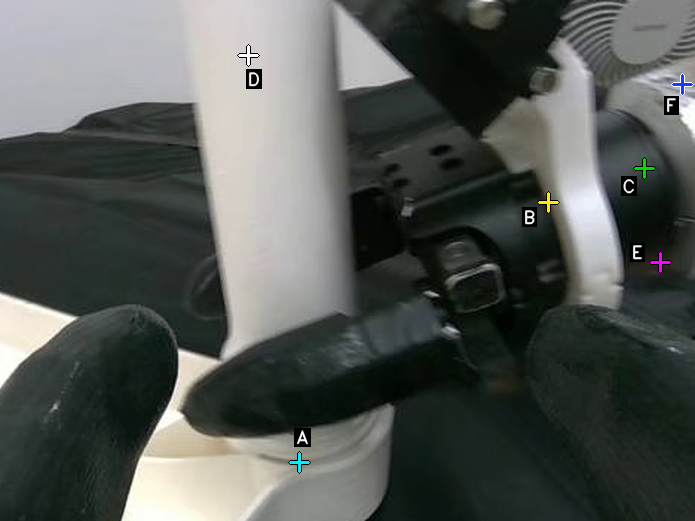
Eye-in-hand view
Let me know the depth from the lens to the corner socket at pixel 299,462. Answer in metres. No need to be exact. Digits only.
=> 0.19
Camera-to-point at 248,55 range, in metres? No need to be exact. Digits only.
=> 0.15
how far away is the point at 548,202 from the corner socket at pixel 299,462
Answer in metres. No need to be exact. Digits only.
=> 0.11
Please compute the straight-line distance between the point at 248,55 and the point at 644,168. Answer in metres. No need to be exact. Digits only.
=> 0.10
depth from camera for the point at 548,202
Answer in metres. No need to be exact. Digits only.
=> 0.16
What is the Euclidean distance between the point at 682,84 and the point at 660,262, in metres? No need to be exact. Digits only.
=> 0.05
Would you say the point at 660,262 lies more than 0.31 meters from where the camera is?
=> No
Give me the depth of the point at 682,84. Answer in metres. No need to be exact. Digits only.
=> 0.16
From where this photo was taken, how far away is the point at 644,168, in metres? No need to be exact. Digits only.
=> 0.16
